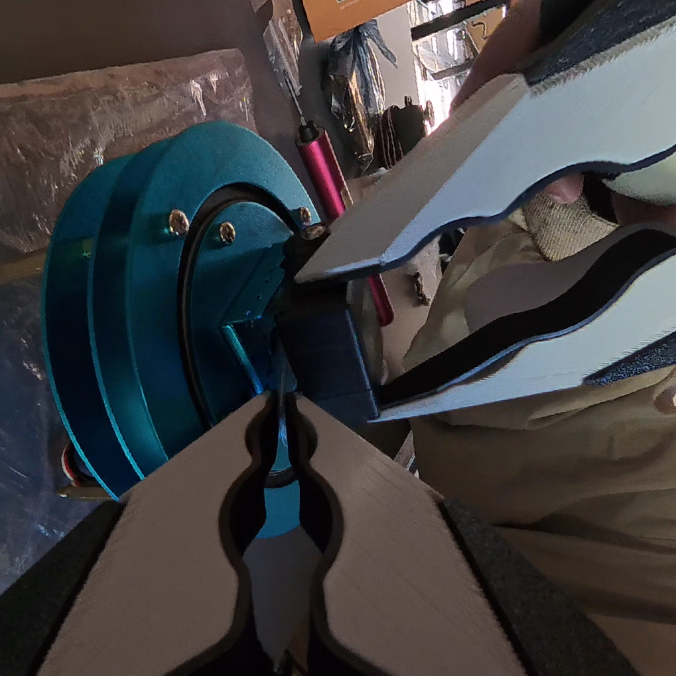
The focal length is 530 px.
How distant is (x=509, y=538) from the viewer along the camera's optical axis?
1.532 feet

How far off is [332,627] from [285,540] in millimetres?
248

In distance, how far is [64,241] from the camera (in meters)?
0.131

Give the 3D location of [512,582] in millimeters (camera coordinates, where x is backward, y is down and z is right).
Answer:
(-76, 37, 26)

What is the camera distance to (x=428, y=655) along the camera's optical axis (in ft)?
0.206

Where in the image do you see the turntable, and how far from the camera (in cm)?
[130,307], 11.5 cm

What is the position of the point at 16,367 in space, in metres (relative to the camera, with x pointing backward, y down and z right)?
(-0.163, 0.011, -0.103)

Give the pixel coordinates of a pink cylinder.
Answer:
[337, 203]

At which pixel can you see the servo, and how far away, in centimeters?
[326, 355], 14.1 centimeters

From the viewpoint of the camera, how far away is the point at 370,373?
0.475ft

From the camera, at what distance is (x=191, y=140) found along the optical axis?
0.469 ft

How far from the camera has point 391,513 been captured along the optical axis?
0.293 feet

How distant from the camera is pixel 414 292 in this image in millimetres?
603

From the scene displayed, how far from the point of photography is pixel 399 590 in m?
0.073
